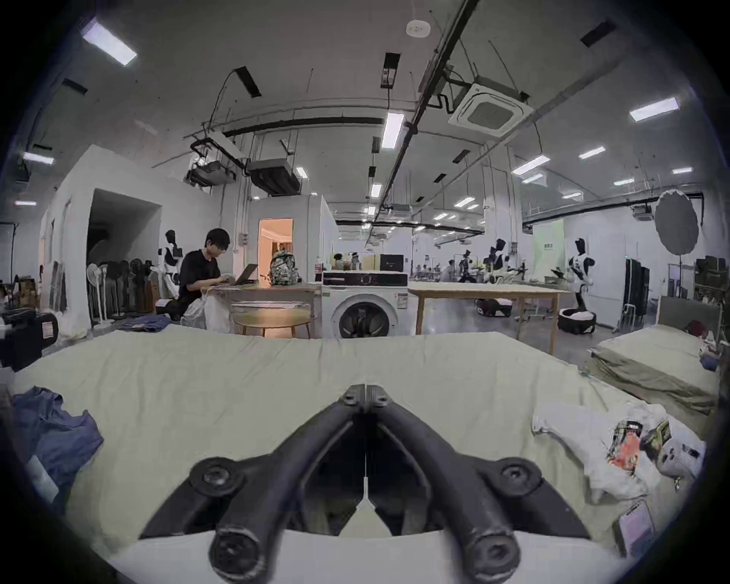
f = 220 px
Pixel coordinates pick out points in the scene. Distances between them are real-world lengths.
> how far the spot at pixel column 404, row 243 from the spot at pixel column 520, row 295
Approx. 7.10 meters
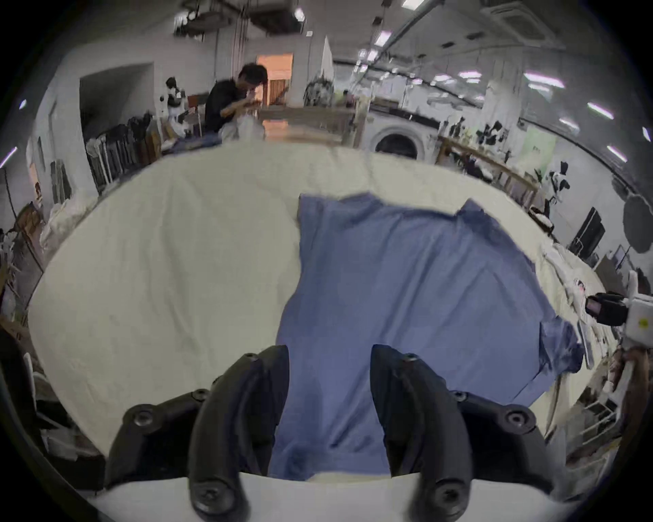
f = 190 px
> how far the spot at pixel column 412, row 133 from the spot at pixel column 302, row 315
Approx. 1.55 meters
